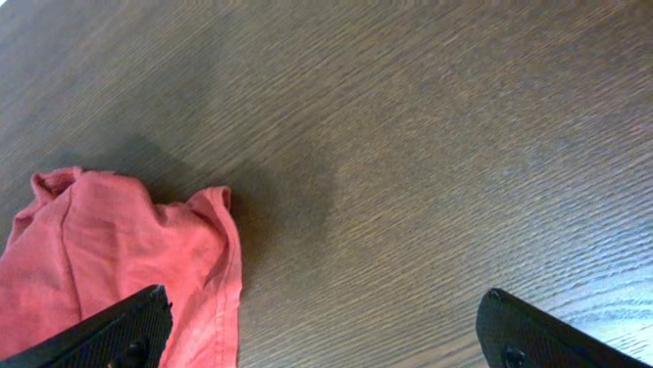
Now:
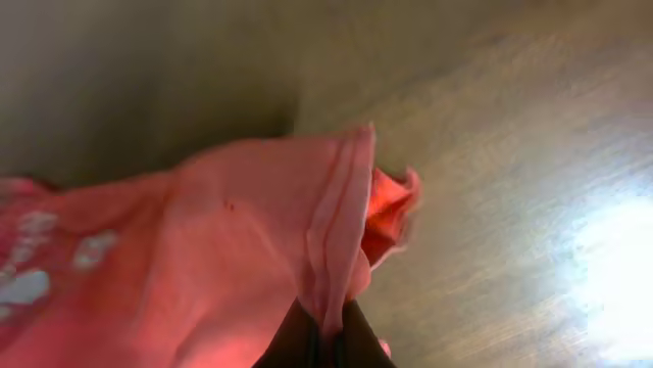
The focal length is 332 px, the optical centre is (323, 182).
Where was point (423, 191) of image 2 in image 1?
out of view
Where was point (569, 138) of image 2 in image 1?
out of view
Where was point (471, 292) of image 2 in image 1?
out of view
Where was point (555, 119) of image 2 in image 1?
out of view
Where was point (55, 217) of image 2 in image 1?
out of view
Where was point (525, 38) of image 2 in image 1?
out of view
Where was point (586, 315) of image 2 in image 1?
out of view
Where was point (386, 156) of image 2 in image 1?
out of view
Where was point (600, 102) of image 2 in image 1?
out of view
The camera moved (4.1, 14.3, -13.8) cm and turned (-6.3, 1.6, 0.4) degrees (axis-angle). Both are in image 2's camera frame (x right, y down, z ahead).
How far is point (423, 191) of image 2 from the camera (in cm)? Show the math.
Match in image 1: out of view, so can't triangulate
Depth by eye ≈ 31.1 cm
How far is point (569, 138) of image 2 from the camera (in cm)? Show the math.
Match in image 1: out of view, so can't triangulate
Depth by eye ≈ 28.0 cm
